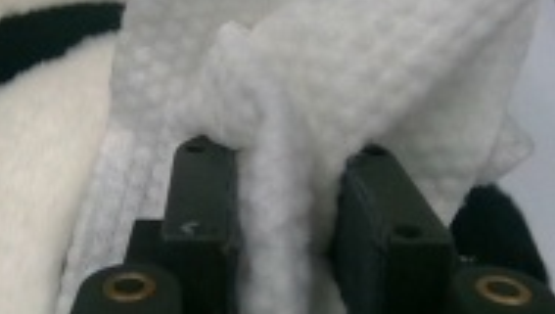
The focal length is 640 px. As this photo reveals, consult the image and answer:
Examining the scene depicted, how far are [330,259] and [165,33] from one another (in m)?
0.046

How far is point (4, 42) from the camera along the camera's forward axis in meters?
0.149

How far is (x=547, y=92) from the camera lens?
29.4 centimetres

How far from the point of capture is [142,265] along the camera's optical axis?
7.2 centimetres

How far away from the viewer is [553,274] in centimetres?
26.2

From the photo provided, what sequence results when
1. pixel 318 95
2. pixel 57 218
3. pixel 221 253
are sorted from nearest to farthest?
1. pixel 221 253
2. pixel 318 95
3. pixel 57 218

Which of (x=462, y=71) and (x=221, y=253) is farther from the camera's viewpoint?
(x=462, y=71)

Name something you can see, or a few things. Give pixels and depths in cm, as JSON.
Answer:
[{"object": "white wipe", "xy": [327, 80], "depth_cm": 9.7}]

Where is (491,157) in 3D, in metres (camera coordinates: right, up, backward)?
(0.038, 0.000, -0.119)

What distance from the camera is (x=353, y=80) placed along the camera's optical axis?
96 mm

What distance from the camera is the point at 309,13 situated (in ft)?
0.328

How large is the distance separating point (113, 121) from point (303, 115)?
0.038 meters

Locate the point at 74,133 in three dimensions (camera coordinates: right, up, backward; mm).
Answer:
(-45, 5, -137)

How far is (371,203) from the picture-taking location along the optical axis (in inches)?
3.32

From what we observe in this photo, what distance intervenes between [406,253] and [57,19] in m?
0.110

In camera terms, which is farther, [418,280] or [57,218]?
[57,218]

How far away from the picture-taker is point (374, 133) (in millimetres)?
99
